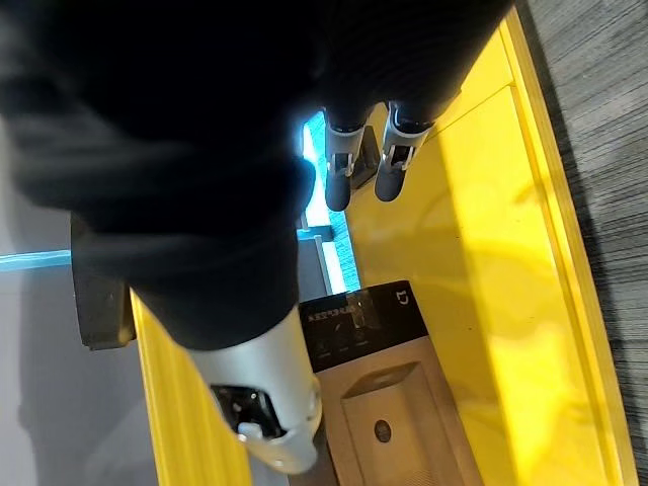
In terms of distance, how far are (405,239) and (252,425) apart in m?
0.487

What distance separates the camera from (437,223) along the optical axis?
1.592 feet

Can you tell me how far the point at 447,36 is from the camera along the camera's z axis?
63 millimetres

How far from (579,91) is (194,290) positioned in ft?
1.978

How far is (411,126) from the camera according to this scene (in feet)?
0.395

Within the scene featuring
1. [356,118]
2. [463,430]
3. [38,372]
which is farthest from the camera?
[38,372]

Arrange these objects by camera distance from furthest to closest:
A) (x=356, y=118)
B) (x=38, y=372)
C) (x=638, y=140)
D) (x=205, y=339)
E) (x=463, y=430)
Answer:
(x=38, y=372) > (x=463, y=430) > (x=638, y=140) > (x=356, y=118) > (x=205, y=339)

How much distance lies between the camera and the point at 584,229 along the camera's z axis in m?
0.453

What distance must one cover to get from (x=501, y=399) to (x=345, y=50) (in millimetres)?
518

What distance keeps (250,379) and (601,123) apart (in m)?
0.579

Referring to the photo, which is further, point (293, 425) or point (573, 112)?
point (573, 112)

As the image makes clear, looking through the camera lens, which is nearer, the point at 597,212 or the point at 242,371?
the point at 242,371

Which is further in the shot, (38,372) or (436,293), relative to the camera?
(38,372)

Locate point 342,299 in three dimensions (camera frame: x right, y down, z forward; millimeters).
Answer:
(44, 70, 495)

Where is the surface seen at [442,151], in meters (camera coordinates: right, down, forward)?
(0.193, -0.158, 0.465)

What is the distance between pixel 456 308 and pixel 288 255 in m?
0.465

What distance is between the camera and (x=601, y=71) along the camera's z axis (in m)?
0.414

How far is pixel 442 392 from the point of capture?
49.9cm

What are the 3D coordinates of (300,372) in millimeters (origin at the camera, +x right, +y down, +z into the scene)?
(-5, 36, 96)

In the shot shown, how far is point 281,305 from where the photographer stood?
0.269 feet

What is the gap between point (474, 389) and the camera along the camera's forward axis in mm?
467

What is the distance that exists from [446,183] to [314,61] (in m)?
0.463

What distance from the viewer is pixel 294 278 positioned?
3.33 inches
